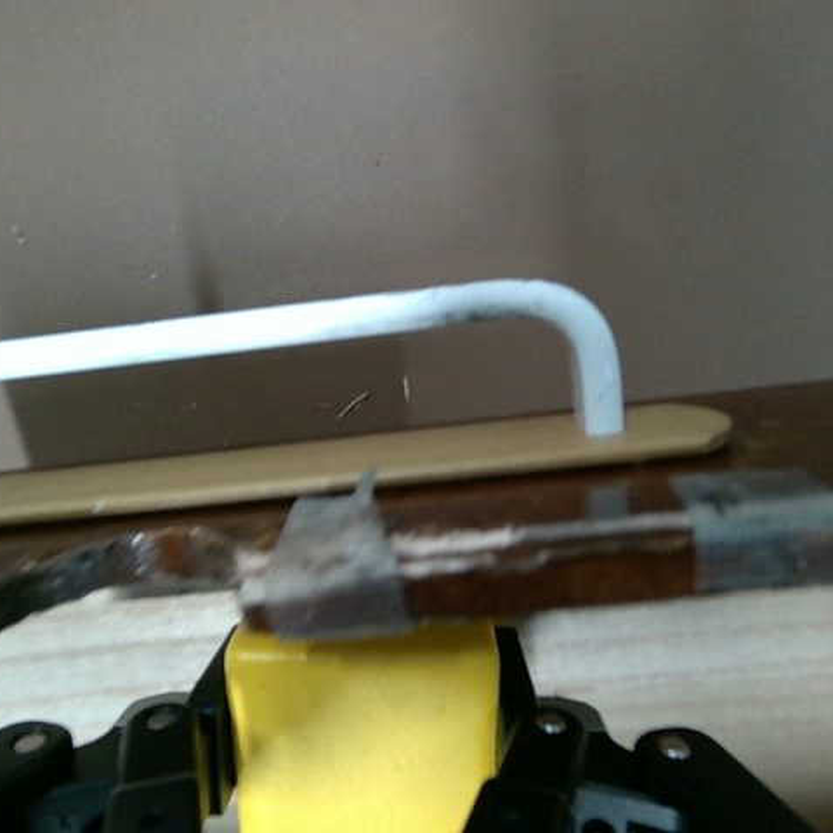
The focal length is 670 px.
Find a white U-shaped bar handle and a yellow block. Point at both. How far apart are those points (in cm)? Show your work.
White U-shaped bar handle: pixel (386, 313), depth ≈ 11.9 cm
Yellow block: pixel (370, 733), depth ≈ 12.2 cm
Gap across the image ≈ 7.6 cm
Depth gap = 12.2 - 11.9 = 0.3 cm
Distance = sqrt(gap across the image^2 + depth gap^2) = sqrt(7.6^2 + 0.3^2) = 7.6 cm
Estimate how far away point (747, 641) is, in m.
0.175
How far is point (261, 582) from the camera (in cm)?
10.2
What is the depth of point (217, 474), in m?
0.136
